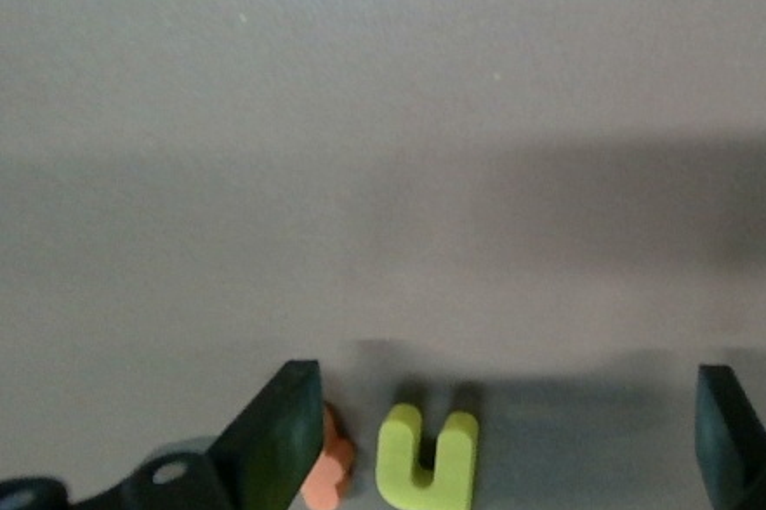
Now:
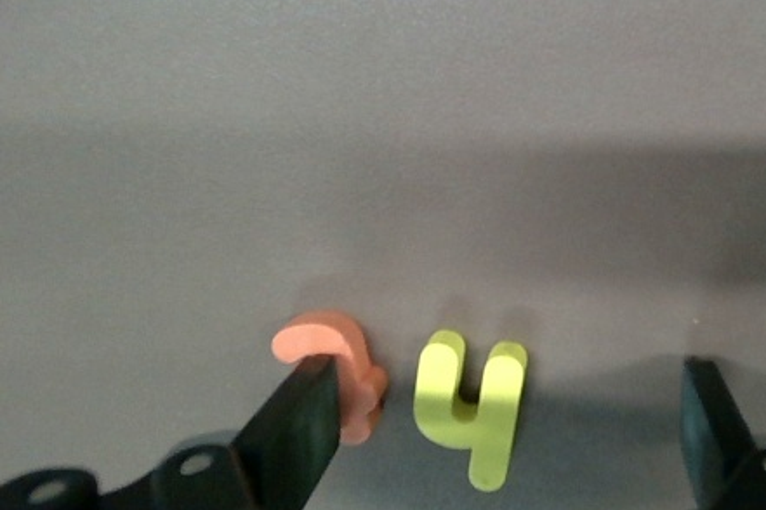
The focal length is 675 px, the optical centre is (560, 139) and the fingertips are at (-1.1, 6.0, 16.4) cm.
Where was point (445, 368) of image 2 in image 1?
[402, 443]
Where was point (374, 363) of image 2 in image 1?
[341, 433]
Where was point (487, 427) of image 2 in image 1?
[443, 493]
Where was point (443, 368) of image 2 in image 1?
[401, 444]
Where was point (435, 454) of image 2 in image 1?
out of view
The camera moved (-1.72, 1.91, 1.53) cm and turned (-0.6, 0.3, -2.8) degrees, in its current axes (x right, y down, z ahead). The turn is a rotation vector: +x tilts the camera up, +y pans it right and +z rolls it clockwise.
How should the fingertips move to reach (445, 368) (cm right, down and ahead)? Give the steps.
In image 1: (402, 443)
Lens distortion: small
Without the rotation = (402, 443) rotated by (0.6, -0.3, 2.8) degrees = (385, 427)
Parallax in x = 385 - 445 = -60 px
Pixels from centre = 385 - 560 = -175 px
Depth = (focal length × move right - pixels from centre × move ahead) / parallax = (675 × (-1.72) - (-175) × 1.53) / (-60) = (-1161 - (-267.75)) / (-60) = -893.25 / (-60) = 14.9 cm
Right of the camera = (x - centre x) × depth / focal length = (445 - 560) × 14.9 / 675 = -2.5 cm
Down from the camera = (y - centre y) × depth / focal length = (368 - 139) × 14.9 / 675 = 5.1 cm
From the fingertips = (right, down, depth) - fingertips = (-2.5, 5.1, 14.9) - (-1.1, 6.0, 16.4) = (-1.4, -0.9, -1.5) cm
Between the fingers? maybe
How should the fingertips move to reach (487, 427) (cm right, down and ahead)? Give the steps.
In image 1: (443, 493)
Lens distortion: small
Without the rotation = (443, 493) rotated by (0.6, -0.3, 2.8) degrees = (423, 478)
Parallax in x = 423 - 487 = -64 px
Pixels from centre = 423 - 560 = -137 px
Depth = (focal length × move right - pixels from centre × move ahead) / parallax = (675 × (-1.72) - (-137) × 1.53) / (-64) = (-1161 - (-209.61)) / (-64) = -951.39 / (-64) = 14.9 cm
Right of the camera = (x - centre x) × depth / focal length = (487 - 560) × 14.9 / 675 = -1.6 cm
Down from the camera = (y - centre y) × depth / focal length = (427 - 139) × 14.9 / 675 = 6.4 cm
From the fingertips = (right, down, depth) - fingertips = (-1.6, 6.4, 14.9) - (-1.1, 6.0, 16.4) = (-0.5, 0.4, -1.5) cm
Between the fingers? yes
